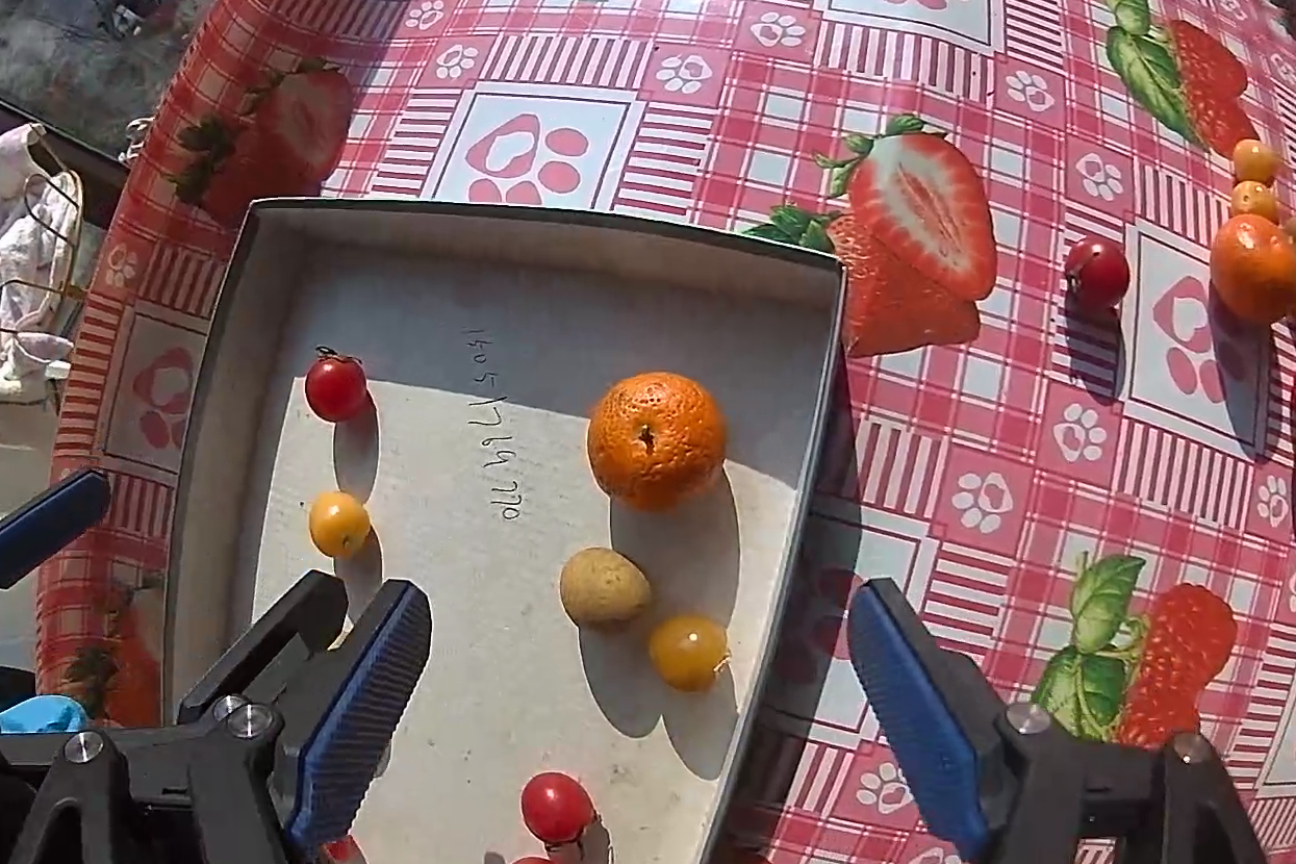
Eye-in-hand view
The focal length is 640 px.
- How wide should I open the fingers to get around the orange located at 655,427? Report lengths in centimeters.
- ~3.6cm.
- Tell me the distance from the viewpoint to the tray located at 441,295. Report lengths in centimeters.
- ~20.9cm.
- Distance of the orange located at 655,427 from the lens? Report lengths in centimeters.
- ~15.9cm.
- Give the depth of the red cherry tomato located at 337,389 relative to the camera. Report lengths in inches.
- ~7.8in.
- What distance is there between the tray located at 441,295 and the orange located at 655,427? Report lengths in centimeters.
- ~9.7cm.
